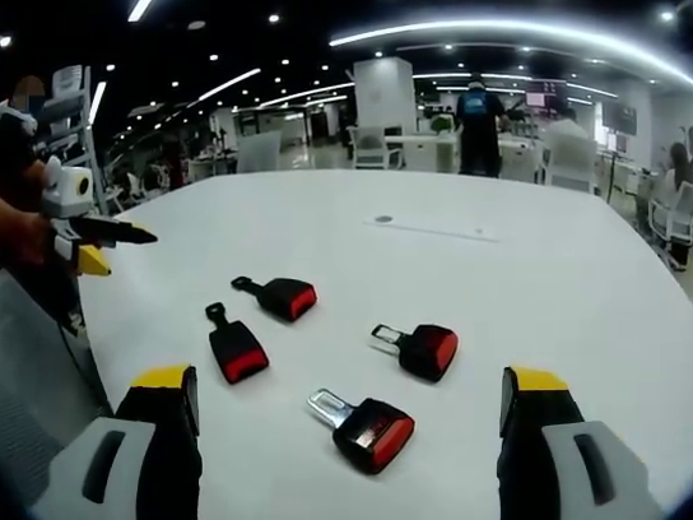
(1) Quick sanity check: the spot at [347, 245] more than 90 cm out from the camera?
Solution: No
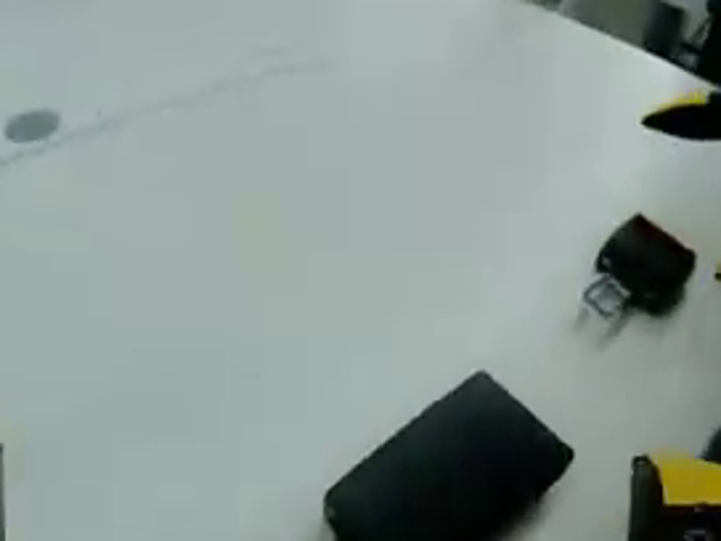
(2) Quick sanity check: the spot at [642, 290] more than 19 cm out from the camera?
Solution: Yes
